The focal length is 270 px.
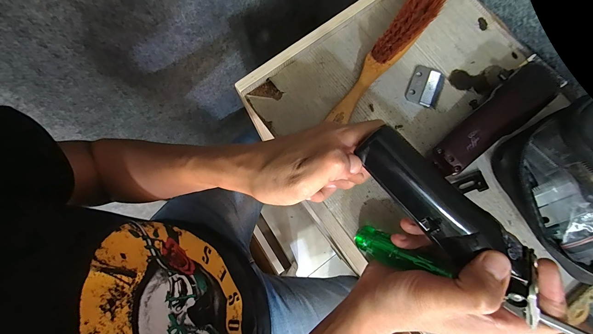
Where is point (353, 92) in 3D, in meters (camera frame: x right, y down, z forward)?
(0.064, -0.084, 0.300)

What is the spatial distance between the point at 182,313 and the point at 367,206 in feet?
0.776

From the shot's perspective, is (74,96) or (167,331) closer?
(167,331)

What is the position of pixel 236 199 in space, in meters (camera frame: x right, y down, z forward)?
(-0.139, 0.076, 0.612)

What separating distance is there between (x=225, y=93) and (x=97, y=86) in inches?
12.47

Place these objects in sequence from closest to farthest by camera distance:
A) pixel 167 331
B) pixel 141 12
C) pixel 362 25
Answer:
pixel 167 331, pixel 362 25, pixel 141 12

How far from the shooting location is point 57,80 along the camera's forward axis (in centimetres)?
40.9

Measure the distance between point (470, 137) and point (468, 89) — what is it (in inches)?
3.37

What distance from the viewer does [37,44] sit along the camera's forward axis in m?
0.355

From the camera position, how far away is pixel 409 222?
0.221m

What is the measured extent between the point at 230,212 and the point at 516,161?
50.6 centimetres

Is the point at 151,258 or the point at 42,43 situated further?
the point at 42,43

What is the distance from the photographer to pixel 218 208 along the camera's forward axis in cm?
58.5

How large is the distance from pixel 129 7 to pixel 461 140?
479mm

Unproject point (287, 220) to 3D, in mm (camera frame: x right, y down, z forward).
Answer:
(-41, 233, 1167)

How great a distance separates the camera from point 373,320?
0.226 meters

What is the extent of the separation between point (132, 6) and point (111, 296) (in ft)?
1.305

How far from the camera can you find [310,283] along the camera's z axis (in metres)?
0.634

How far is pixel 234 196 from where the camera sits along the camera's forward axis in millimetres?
611

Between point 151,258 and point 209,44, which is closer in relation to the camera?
point 151,258

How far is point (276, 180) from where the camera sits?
211 millimetres

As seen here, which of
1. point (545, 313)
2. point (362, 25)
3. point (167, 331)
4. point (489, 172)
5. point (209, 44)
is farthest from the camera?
point (209, 44)

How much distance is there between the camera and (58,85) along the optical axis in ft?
1.368
